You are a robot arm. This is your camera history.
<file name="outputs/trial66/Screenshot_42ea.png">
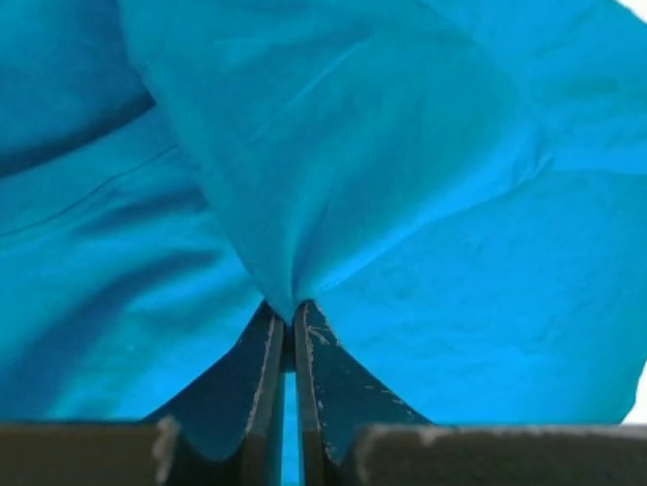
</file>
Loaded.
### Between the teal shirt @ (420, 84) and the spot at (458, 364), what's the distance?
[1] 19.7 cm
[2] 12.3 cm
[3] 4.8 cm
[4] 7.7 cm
1

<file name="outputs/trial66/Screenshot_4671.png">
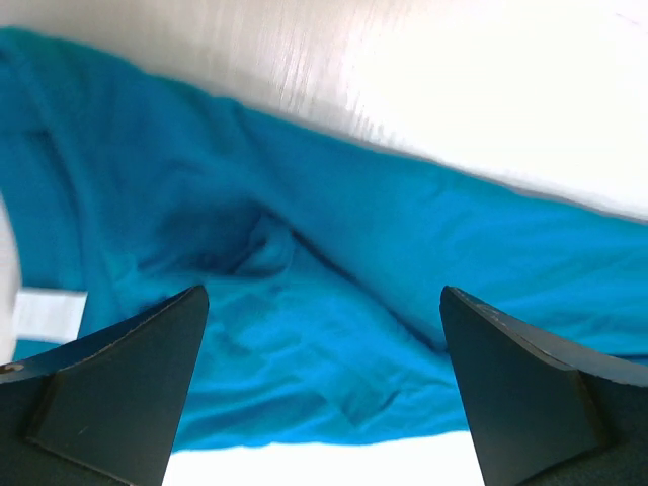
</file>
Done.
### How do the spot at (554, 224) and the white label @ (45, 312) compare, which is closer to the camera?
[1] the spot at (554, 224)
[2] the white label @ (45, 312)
2

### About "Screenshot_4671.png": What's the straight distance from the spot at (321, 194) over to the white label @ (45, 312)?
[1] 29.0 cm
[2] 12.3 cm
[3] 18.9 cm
2

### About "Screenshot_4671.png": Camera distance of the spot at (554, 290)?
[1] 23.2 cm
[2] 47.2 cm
1

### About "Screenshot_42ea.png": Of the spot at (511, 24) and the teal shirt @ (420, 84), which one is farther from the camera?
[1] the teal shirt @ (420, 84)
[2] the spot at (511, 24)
2

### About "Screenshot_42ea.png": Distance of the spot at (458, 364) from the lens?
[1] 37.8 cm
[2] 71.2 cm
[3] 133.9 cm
1

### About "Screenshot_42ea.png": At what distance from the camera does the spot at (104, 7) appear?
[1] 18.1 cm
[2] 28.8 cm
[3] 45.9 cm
1

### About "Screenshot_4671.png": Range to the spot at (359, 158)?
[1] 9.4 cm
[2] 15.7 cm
2

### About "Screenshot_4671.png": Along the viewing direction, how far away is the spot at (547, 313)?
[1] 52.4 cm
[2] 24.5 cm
2

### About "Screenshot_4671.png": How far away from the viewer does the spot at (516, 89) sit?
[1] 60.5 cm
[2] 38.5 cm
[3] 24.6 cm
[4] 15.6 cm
4

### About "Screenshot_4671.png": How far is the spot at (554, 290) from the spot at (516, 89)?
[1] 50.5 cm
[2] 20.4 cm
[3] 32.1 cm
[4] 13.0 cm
4

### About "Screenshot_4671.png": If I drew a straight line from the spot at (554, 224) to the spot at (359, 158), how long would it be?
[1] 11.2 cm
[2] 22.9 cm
1

